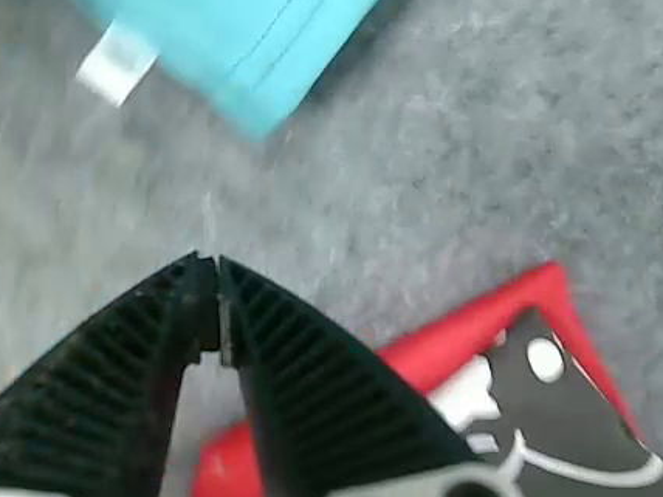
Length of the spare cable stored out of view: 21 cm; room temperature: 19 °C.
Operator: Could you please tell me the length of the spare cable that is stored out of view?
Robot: The spare cable is listed as 21 cm long.
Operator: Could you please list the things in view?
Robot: Black gripper, light blue item with a white tag, red-edged item with a grey and white design, grey surface
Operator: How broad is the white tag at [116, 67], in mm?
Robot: 16 mm
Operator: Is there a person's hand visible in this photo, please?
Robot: No, there isn't.
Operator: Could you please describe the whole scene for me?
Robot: A black, ridged gripper with its jaws together reaches in over a mottled grey surface. A light blue item with a white tag lies near the top, and a red-edged item with a dark grey and white design lies at the lower right. The picture is somewhat blurry.
